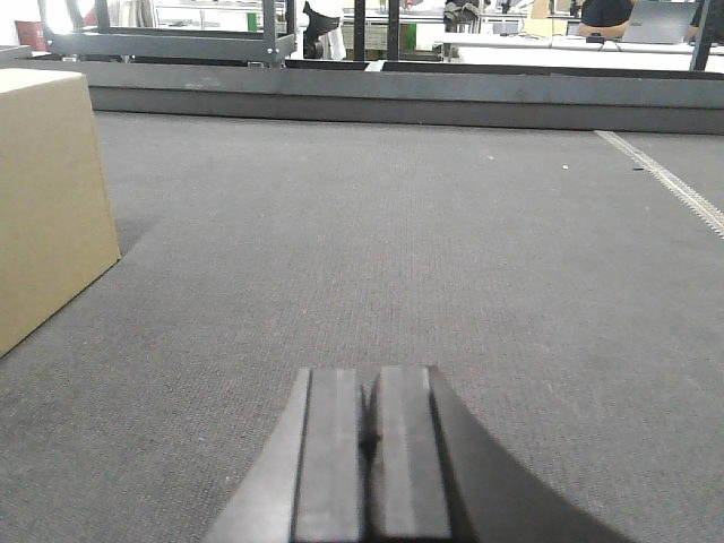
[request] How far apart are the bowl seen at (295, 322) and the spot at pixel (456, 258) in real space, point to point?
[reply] not in this picture
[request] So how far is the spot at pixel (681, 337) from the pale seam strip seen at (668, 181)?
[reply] 14.0 inches
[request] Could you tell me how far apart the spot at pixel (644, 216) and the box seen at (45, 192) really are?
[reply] 21.1 inches
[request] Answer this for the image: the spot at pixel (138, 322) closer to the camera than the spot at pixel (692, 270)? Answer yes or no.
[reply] yes
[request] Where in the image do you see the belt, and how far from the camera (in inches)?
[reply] (453, 250), 19.6 inches
